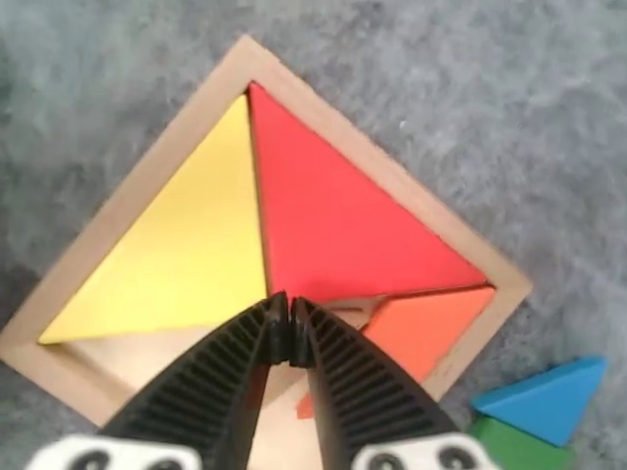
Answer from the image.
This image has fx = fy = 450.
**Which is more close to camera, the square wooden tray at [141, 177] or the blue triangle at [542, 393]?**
The square wooden tray is nearer.

